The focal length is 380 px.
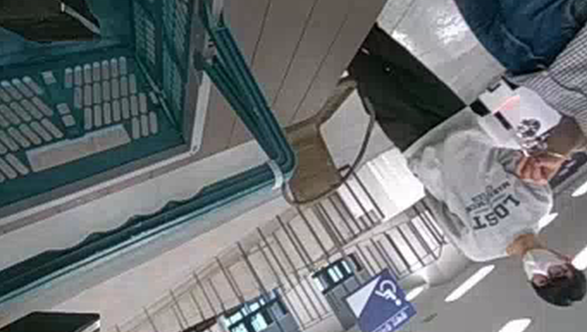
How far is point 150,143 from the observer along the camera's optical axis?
0.364m

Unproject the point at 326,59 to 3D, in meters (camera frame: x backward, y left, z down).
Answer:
(-0.701, -0.059, -0.196)

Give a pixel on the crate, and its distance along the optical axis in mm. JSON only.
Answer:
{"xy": [69, 110], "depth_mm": 347}

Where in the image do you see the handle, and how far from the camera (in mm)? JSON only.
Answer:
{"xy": [250, 93], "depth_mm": 239}

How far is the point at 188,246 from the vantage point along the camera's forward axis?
4131mm

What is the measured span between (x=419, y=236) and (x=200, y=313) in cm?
391.0

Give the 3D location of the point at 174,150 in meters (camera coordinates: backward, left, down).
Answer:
(-0.368, 0.118, -0.015)

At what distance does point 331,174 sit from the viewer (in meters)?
2.017

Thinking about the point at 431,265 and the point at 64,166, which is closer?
the point at 64,166

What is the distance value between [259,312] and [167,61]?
7106mm

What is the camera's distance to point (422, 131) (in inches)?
69.46

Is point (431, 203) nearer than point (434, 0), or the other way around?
point (431, 203)

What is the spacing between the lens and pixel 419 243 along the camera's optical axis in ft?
21.474

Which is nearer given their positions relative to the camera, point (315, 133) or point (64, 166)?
point (64, 166)

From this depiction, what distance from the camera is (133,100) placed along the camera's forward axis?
1.246 feet

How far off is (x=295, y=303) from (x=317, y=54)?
6.728 meters

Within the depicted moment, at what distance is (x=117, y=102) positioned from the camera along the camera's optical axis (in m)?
0.372

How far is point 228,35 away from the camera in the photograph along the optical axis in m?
0.247

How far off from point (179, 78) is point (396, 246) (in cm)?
666.4
